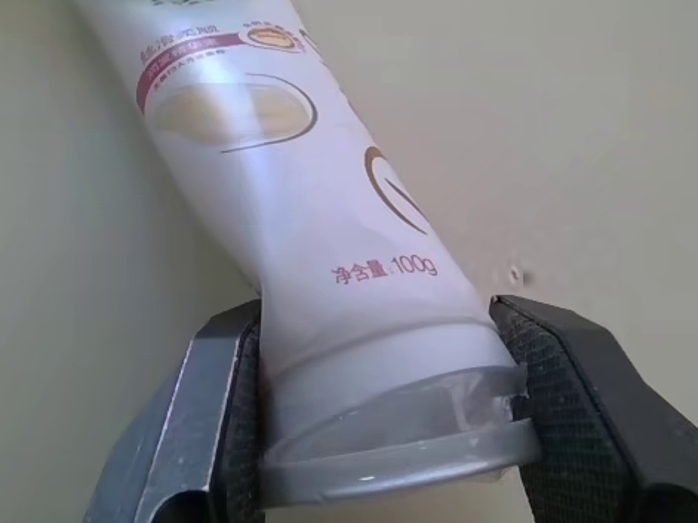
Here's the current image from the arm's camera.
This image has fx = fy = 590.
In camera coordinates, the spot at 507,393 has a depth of 7.8 cm.
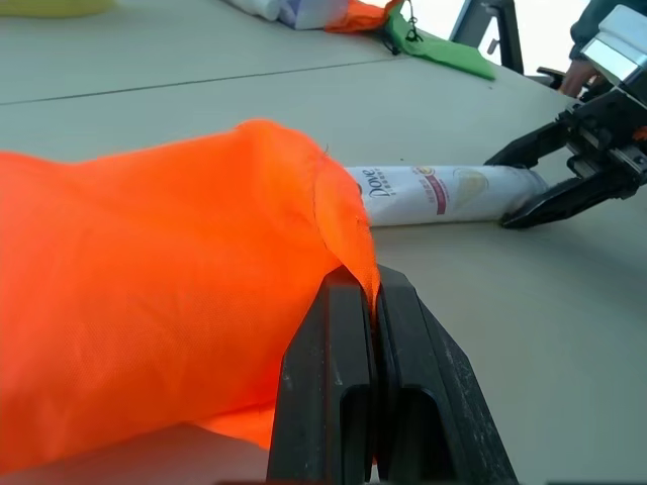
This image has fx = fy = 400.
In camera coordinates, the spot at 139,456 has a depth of 10.3 cm.
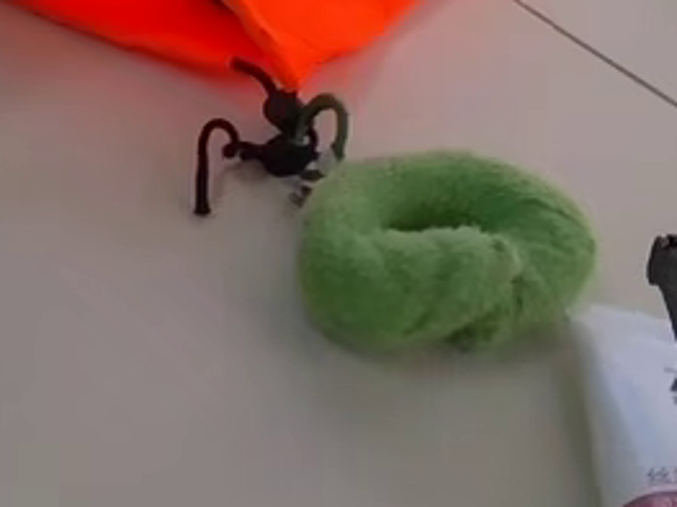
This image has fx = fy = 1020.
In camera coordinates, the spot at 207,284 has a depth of 22.0 cm.
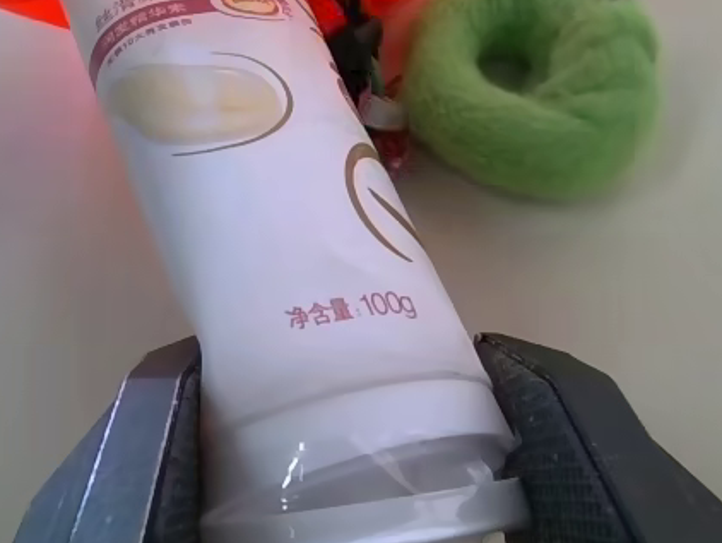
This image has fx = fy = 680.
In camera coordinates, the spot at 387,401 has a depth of 7.5 cm.
